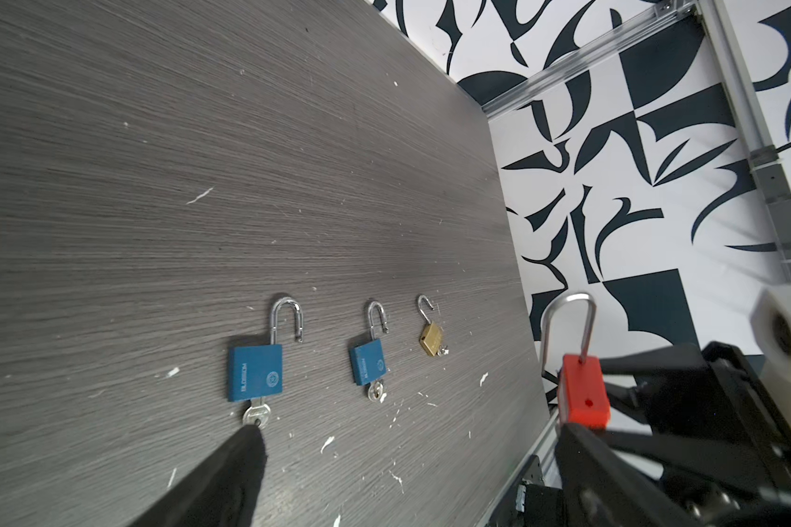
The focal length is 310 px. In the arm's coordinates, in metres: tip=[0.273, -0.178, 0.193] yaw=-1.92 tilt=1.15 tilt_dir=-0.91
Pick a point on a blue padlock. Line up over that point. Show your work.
Blue padlock: pixel (255, 373)
Going straight down, the gripper lands at: (186, 431)
Error right in the image: about 0.031 m
Error up in the image: about 0.034 m
Image right, in the arm's axes = (cos(yaw), sin(yaw)) = (cos(-1.92), sin(-1.92)) = (-0.342, -0.940)
Image up, in the arm's axes = (-sin(yaw), cos(yaw)) = (0.940, -0.342)
Move = error right * image right + error up * image up = 0.031 * (-0.342, -0.940) + 0.034 * (0.940, -0.342) = (0.021, -0.041) m
Target = tip + move = (0.273, -0.178) + (0.021, -0.041) = (0.294, -0.219) m
Length of the move = sqrt(0.021^2 + (-0.041)^2) = 0.046 m
Lined up before the move (within 0.02 m)? 0.046 >= 0.02, so no
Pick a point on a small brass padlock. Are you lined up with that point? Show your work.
Small brass padlock: pixel (431, 339)
Going straight down, the gripper lands at: (186, 431)
Error right in the image: about 0.256 m
Error up in the image: about 0.091 m
Image right, in the arm's axes = (cos(yaw), sin(yaw)) = (cos(-1.92), sin(-1.92)) = (-0.342, -0.940)
Image up, in the arm's axes = (-sin(yaw), cos(yaw)) = (0.940, -0.342)
Move = error right * image right + error up * image up = 0.256 * (-0.342, -0.940) + 0.091 * (0.940, -0.342) = (-0.002, -0.272) m
Target = tip + move = (0.273, -0.178) + (-0.002, -0.272) = (0.271, -0.450) m
Length of the move = sqrt((-0.002)^2 + (-0.272)^2) = 0.272 m
Lined up (within 0.02 m)? 0.272 >= 0.02, so no
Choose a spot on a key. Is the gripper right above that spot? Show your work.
Key: pixel (256, 414)
Going straight down, the gripper lands at: (186, 431)
Error right in the image: about 0.042 m
Error up in the image: about 0.009 m
Image right, in the arm's axes = (cos(yaw), sin(yaw)) = (cos(-1.92), sin(-1.92)) = (-0.342, -0.940)
Image up, in the arm's axes = (-sin(yaw), cos(yaw)) = (0.940, -0.342)
Move = error right * image right + error up * image up = 0.042 * (-0.342, -0.940) + 0.009 * (0.940, -0.342) = (-0.006, -0.043) m
Target = tip + move = (0.273, -0.178) + (-0.006, -0.043) = (0.267, -0.221) m
Length of the move = sqrt((-0.006)^2 + (-0.043)^2) = 0.043 m
Lined up (within 0.02 m)? 0.043 >= 0.02, so no
